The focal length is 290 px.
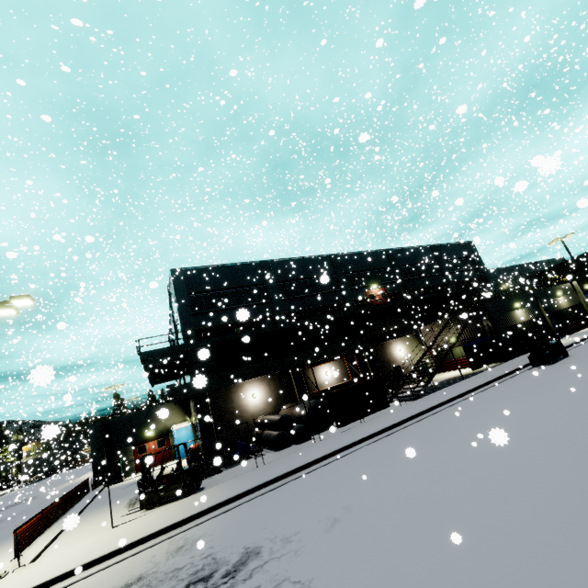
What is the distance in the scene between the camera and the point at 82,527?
44.4 ft

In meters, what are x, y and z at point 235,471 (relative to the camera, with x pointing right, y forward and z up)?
(-3.03, 15.26, -9.23)

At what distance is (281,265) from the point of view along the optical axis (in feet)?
95.8

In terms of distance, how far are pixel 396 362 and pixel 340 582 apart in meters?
26.6

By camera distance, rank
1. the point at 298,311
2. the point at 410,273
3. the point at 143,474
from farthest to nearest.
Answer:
1. the point at 410,273
2. the point at 298,311
3. the point at 143,474

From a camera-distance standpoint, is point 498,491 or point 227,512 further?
point 227,512

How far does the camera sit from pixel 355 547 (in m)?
6.09

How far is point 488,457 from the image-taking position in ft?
27.3

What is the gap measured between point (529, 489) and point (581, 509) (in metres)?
1.12

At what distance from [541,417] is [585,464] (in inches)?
163

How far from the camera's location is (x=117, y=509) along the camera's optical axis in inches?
590

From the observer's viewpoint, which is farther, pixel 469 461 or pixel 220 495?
pixel 220 495

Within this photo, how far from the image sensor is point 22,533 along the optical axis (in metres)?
12.1

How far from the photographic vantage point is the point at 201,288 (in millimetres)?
25250

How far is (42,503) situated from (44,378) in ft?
108

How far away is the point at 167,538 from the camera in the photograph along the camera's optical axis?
945 cm

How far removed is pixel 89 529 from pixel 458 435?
15982 millimetres

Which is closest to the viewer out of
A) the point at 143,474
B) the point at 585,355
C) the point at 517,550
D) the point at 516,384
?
the point at 517,550

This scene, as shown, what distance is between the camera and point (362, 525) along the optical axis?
269 inches

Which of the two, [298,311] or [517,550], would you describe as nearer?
[517,550]

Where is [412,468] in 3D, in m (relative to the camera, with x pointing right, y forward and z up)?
(3.71, 9.16, -5.42)

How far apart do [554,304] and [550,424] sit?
1103 inches

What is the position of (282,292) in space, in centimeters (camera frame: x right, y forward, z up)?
(-110, 2822, 13)
